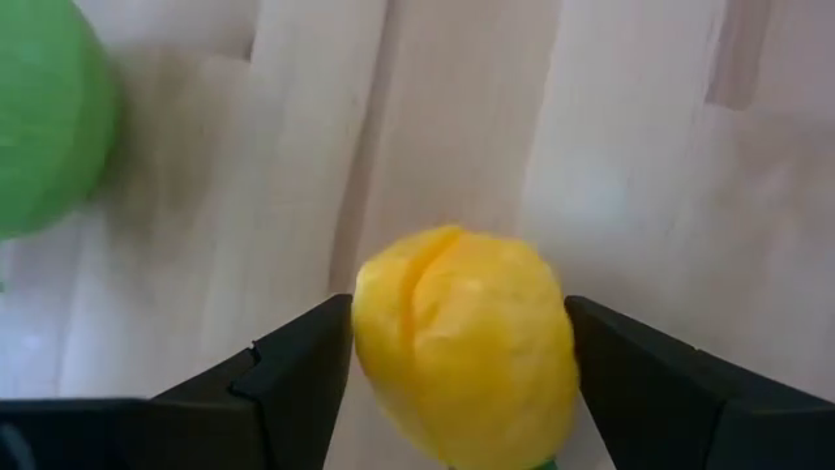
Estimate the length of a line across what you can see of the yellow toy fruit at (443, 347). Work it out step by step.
True span ≈ 4.9 cm
Edge pixels: (355, 347), (573, 347)
Span in pixels = 573 - 355 = 218 px
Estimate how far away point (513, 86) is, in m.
0.122
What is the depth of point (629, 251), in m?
0.120
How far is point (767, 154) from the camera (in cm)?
11.6
